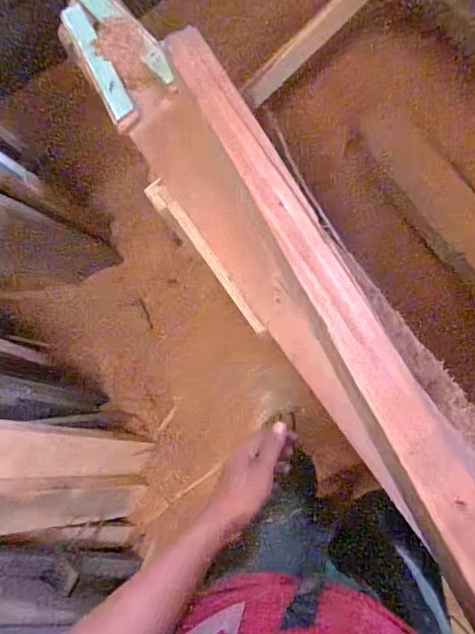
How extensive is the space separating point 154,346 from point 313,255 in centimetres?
96.7

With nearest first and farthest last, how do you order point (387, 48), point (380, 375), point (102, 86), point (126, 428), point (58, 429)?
point (380, 375) → point (102, 86) → point (387, 48) → point (58, 429) → point (126, 428)

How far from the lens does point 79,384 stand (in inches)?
50.17

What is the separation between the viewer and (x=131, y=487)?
135.2 cm

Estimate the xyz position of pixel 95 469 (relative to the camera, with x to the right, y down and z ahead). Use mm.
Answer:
(-382, 409, 1277)

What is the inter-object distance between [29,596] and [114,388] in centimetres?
52.4

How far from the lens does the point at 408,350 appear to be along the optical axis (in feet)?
2.434

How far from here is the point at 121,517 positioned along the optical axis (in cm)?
131.3

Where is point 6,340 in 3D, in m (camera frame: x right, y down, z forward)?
(-0.567, 0.058, 1.168)

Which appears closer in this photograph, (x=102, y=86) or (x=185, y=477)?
(x=102, y=86)

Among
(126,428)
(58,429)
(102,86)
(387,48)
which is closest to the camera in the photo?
(102,86)

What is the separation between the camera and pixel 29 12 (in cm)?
109.7

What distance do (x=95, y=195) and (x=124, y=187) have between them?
8.7 centimetres

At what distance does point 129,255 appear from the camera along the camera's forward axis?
141.1cm

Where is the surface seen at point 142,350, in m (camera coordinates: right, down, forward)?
(-0.279, 0.100, 1.403)

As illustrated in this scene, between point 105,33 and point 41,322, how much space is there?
2.367 feet

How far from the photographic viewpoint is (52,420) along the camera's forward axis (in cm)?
119.7

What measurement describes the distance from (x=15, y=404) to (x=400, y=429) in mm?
957

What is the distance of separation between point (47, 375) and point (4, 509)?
32.8cm

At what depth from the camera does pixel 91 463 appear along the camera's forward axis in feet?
4.194

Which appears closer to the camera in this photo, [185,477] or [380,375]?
[380,375]

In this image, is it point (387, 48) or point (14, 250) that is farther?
point (14, 250)

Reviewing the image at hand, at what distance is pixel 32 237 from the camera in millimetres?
1232
